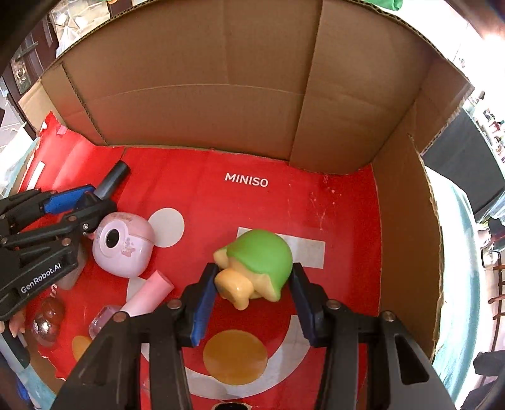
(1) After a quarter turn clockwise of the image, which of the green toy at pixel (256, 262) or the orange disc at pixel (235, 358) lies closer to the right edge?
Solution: the green toy
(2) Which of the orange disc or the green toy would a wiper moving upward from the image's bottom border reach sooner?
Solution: the orange disc
